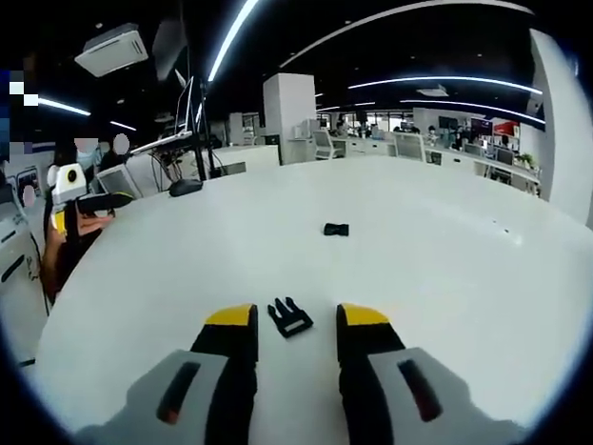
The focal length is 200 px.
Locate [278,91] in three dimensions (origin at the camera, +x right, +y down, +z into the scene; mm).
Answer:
(-457, -3247, 4241)

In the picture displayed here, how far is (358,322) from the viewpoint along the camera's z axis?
8.4 centimetres

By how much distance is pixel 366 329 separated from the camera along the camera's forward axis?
3.07 inches

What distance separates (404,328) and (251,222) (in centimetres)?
22.9

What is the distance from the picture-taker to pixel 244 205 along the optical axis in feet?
1.14

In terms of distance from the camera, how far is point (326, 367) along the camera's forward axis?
89mm

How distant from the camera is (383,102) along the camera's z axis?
14.760 ft

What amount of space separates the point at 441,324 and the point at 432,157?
2557 mm

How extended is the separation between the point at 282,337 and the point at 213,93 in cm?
612.9

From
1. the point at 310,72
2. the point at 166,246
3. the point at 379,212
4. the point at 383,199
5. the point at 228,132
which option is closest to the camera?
the point at 166,246

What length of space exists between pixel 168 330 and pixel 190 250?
0.12 metres

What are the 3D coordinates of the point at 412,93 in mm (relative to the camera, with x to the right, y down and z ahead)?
(3188, -3537, 4007)

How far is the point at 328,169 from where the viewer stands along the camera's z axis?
2.031 feet

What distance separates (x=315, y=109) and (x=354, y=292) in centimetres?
547.4

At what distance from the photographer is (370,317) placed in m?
0.09

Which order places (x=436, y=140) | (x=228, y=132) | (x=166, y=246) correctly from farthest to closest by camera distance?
(x=228, y=132) → (x=436, y=140) → (x=166, y=246)

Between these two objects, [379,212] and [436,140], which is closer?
[379,212]

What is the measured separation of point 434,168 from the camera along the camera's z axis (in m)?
0.64

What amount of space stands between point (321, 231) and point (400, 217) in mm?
118

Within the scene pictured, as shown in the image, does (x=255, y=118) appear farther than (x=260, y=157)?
Yes

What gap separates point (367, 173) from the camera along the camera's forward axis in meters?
0.53

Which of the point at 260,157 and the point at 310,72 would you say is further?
the point at 310,72

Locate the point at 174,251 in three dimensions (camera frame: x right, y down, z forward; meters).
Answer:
(-0.151, 0.036, 0.215)
